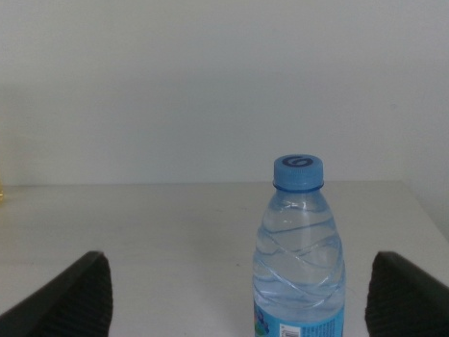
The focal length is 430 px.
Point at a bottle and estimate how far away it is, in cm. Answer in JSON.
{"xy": [298, 261], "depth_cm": 27.6}
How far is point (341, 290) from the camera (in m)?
0.296
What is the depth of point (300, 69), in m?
0.600
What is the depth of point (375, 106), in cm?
61.1
